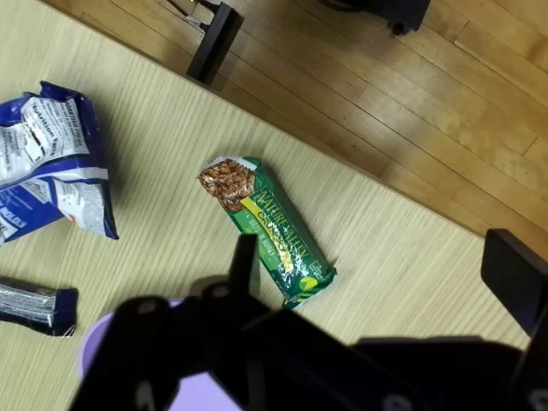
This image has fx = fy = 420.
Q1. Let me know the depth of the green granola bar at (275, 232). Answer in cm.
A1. Around 31.5 cm.

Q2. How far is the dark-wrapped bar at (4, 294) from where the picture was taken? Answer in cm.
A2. Maybe 37.0 cm.

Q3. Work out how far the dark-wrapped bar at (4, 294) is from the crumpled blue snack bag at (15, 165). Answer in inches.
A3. roughly 5.0 in

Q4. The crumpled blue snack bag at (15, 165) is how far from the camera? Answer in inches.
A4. It's 12.4 in away.

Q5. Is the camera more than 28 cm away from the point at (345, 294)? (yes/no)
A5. Yes.

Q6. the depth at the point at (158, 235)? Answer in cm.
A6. I'd estimate 35.9 cm.

